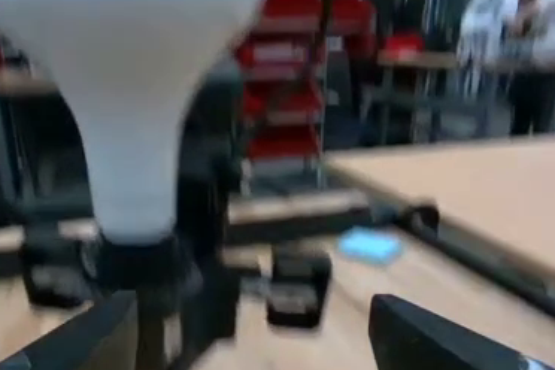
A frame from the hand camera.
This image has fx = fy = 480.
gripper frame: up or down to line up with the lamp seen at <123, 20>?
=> up
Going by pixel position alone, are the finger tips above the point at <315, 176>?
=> no
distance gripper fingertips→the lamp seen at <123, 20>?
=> ~3.9 in
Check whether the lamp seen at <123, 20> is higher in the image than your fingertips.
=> yes
